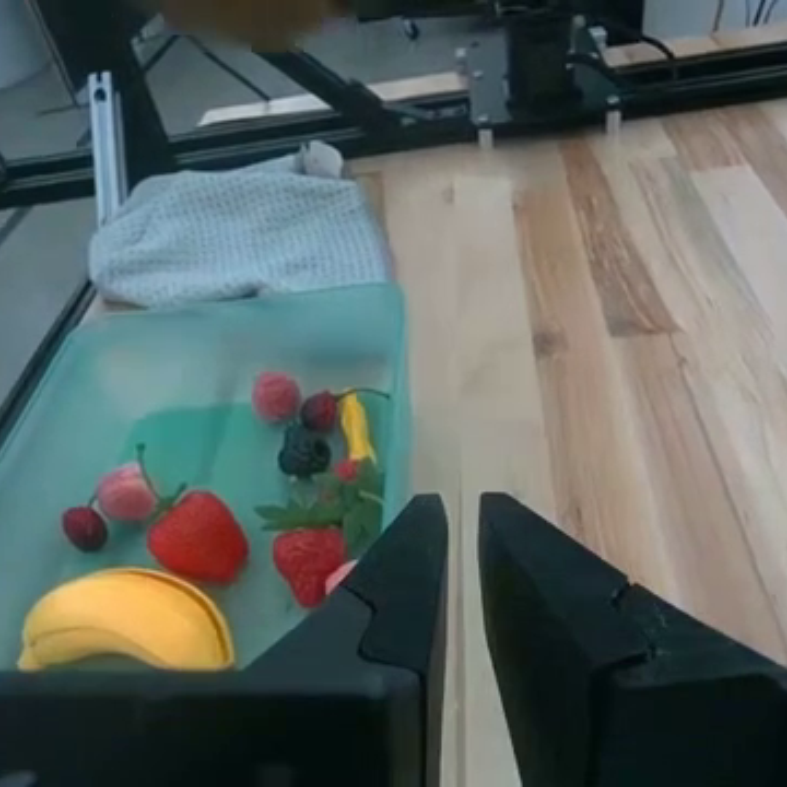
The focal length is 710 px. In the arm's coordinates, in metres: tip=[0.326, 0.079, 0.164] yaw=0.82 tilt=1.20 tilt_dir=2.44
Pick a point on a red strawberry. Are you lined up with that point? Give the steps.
Red strawberry: at (200, 547)
Spot straight below the gripper: below the picture
Gap right in the picture ~ -0.120 m
Gap up in the picture ~ 0.122 m
Picture right, in the arm's axes = (cos(yaw), sin(yaw)) = (cos(0.82), sin(0.82)) = (0.682, 0.731)
Picture up, in the arm's axes = (-sin(yaw), cos(yaw)) = (-0.731, 0.682)
Move = gap right * picture right + gap up * picture up = -0.120 * (0.682, 0.731) + 0.122 * (-0.731, 0.682) = (-0.171, -0.005) m
Target = tip + move = (0.326, 0.079) + (-0.171, -0.005) = (0.155, 0.074) m
Distance to move = sqrt((-0.171)**2 + (-0.005)**2) = 0.171 m
Lined up (within 0.02 m)? 0.171 >= 0.02, so no
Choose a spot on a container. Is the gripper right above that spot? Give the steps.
Container: at (151, 374)
Spot straight below the gripper: below the picture
Gap right in the picture ~ -0.176 m
Gap up in the picture ~ 0.249 m
Picture right, in the arm's axes = (cos(yaw), sin(yaw)) = (cos(0.82), sin(0.82)) = (0.682, 0.731)
Picture up, in the arm's axes = (-sin(yaw), cos(yaw)) = (-0.731, 0.682)
Move = gap right * picture right + gap up * picture up = -0.176 * (0.682, 0.731) + 0.249 * (-0.731, 0.682) = (-0.302, 0.041) m
Target = tip + move = (0.326, 0.079) + (-0.302, 0.041) = (0.024, 0.120) m
Distance to move = sqrt((-0.302)**2 + 0.041**2) = 0.305 m
Lined up (within 0.02 m)? 0.305 >= 0.02, so no
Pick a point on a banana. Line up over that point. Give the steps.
Banana: at (132, 613)
Spot straight below the gripper: below the picture
Gap right in the picture ~ -0.141 m
Gap up in the picture ~ 0.088 m
Picture right, in the arm's axes = (cos(yaw), sin(yaw)) = (cos(0.82), sin(0.82)) = (0.682, 0.731)
Picture up, in the arm's axes = (-sin(yaw), cos(yaw)) = (-0.731, 0.682)
Move = gap right * picture right + gap up * picture up = -0.141 * (0.682, 0.731) + 0.088 * (-0.731, 0.682) = (-0.160, -0.043) m
Target = tip + move = (0.326, 0.079) + (-0.160, -0.043) = (0.166, 0.036) m
Distance to move = sqrt((-0.160)**2 + (-0.043)**2) = 0.166 m
Lined up before the move (within 0.02 m)? 0.166 >= 0.02, so no
